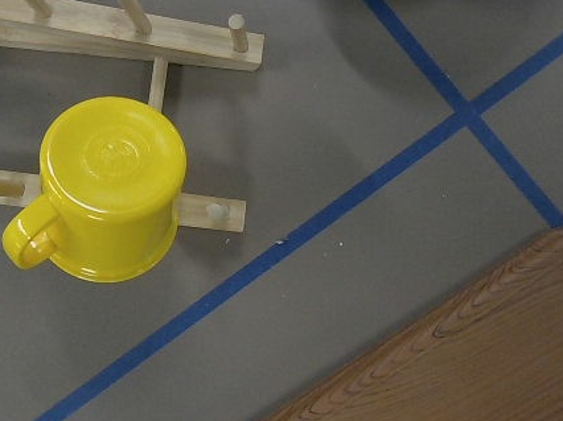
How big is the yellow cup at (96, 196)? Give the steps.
Physical size ≈ 9.3 cm
Endpoints: (82, 277), (114, 98)
Size in the image = √((114 − 82)² + (277 − 98)²) = 182 px
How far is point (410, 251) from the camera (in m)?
0.358
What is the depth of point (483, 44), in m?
0.370
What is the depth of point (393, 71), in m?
0.373
